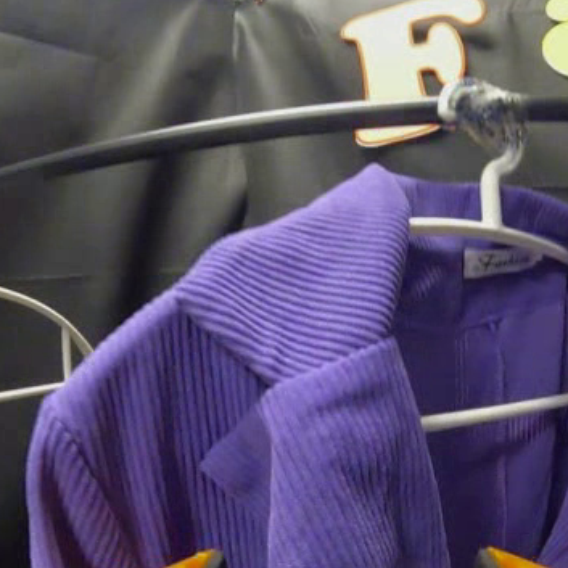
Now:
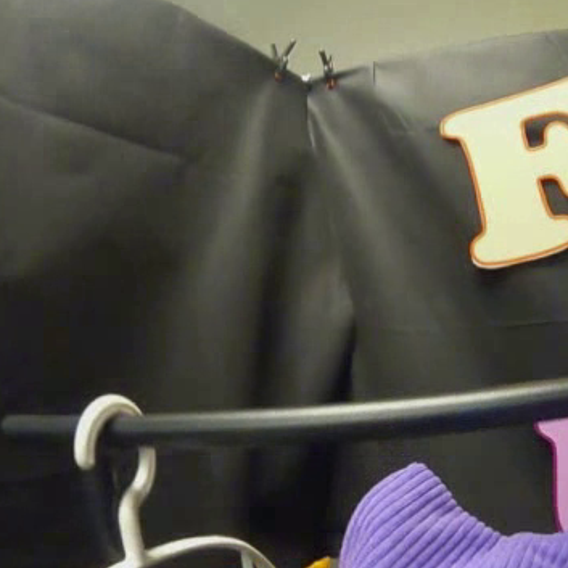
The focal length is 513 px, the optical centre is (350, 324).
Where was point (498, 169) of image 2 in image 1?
[384, 63]
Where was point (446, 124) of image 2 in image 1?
[346, 28]
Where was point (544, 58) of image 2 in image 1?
out of view
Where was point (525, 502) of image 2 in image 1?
hidden
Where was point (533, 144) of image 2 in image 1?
[417, 41]
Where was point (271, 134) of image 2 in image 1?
[189, 40]
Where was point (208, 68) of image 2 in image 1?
out of view
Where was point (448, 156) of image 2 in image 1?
[345, 55]
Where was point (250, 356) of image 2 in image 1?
[140, 210]
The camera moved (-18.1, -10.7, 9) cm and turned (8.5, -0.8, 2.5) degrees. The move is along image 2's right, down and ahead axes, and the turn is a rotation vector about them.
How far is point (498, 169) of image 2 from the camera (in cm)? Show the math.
In image 1: (384, 63)
Lens distortion: too large to triangulate
Depth by eye ≈ 74.5 cm
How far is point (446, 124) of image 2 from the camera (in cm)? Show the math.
In image 1: (346, 28)
Lens distortion: too large to triangulate
Depth by eye ≈ 79.9 cm
